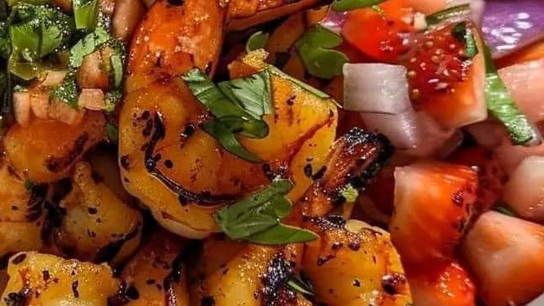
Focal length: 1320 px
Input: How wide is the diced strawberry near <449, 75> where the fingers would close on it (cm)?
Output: around 1.9 centimeters
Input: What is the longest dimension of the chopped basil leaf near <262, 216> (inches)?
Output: around 0.9 inches
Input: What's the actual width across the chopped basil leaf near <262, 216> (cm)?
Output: around 1.2 centimeters
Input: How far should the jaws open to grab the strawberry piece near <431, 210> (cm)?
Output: around 1.9 centimeters
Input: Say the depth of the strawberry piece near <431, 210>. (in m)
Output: around 0.318 meters
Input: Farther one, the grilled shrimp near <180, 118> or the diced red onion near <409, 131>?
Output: the diced red onion
